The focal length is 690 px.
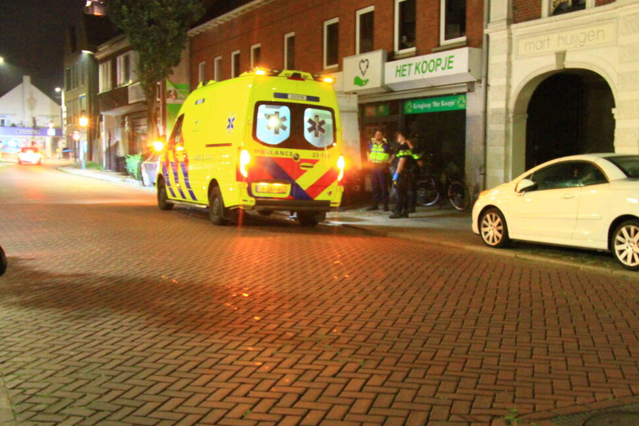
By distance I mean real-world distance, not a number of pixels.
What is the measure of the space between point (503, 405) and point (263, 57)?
80.8ft

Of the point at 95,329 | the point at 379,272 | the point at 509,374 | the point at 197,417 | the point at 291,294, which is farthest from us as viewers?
the point at 379,272

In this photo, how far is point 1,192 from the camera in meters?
23.6

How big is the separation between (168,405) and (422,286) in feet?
14.2

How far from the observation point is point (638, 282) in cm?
859

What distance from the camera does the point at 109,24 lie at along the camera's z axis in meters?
58.2

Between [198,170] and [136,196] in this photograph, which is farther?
[136,196]

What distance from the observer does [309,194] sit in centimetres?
1338

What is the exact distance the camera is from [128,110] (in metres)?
40.7

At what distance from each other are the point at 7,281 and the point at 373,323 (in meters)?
4.57

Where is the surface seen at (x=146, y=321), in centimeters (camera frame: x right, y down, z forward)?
(-157, 99, 634)

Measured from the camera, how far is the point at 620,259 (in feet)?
29.8

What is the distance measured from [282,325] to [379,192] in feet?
37.0

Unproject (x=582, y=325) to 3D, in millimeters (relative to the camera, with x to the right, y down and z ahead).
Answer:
(2405, 1027, 6332)

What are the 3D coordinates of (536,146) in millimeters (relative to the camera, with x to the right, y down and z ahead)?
(5564, -1705, 17737)

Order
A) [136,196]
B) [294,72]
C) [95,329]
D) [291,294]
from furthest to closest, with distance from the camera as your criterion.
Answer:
1. [136,196]
2. [294,72]
3. [291,294]
4. [95,329]

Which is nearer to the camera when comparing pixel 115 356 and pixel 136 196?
pixel 115 356

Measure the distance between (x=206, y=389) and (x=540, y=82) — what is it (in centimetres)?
1408

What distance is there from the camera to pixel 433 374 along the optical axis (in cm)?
491

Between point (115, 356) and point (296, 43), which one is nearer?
point (115, 356)

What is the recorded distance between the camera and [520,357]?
5333 millimetres

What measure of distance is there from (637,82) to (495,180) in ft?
14.2

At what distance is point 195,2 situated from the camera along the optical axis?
29936mm
